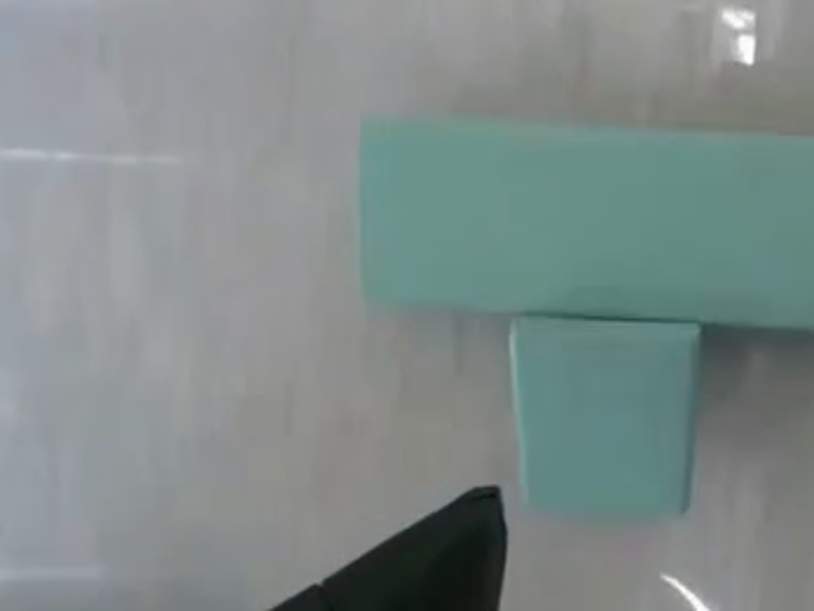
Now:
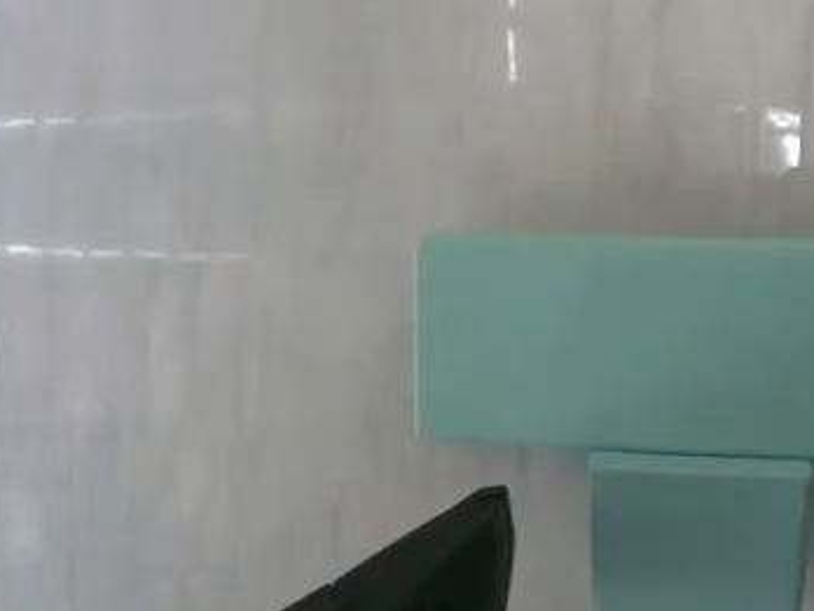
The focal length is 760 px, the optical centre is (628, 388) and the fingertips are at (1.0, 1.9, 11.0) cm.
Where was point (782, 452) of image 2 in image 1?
[677, 317]
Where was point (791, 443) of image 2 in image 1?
[685, 310]
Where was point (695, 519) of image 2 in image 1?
[604, 373]
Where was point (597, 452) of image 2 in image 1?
[522, 318]
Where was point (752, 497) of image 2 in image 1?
[652, 355]
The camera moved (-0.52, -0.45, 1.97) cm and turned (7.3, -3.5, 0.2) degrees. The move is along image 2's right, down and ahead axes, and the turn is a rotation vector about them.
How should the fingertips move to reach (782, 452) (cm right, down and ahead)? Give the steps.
In image 1: (677, 317)
Lens distortion: small
With the camera's turn undone = (677, 317) rotated by (-7.3, 3.5, -0.2) degrees = (724, 414)
Disparity in x = 724 - 782 = -58 px
Pixels from centre = 724 - 628 = 96 px
Depth = (focal length * move right - pixels from centre * move ahead) / disparity = (760 * (-0.52) - 96 * 1.97) / (-58) = (-395.2 - 189.12) / (-58) = -584.32 / (-58) = 10.1 cm
Right of the camera = (x - centre x) * depth / focal length = (782 - 628) * 10.1 / 760 = 2.0 cm
Down from the camera = (y - centre y) * depth / focal length = (452 - 388) * 10.1 / 760 = 0.9 cm
Offset = (right, down, depth) - fingertips = (2.0, 0.9, 10.1) - (1.0, 1.9, 11.0) = (1.0, -1.0, -0.9) cm
If I closed now, would that point be between the fingertips? maybe
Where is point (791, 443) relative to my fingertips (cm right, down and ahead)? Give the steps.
In image 1: (685, 310)
Lens distortion: small
With the camera's turn undone = (685, 310) rotated by (-7.3, 3.5, -0.2) degrees = (732, 407)
Disparity in x = 732 - 791 = -59 px
Pixels from centre = 732 - 628 = 104 px
Depth = (focal length * move right - pixels from centre * move ahead) / disparity = (760 * (-0.52) - 104 * 1.97) / (-59) = (-395.2 - 204.88) / (-59) = -600.08 / (-59) = 10.2 cm
Right of the camera = (x - centre x) * depth / focal length = (791 - 628) * 10.2 / 760 = 2.2 cm
Down from the camera = (y - centre y) * depth / focal length = (443 - 388) * 10.2 / 760 = 0.7 cm
Offset = (right, down, depth) - fingertips = (2.2, 0.7, 10.2) - (1.0, 1.9, 11.0) = (1.2, -1.2, -0.8) cm
If I closed now, would that point be between the fingertips? maybe
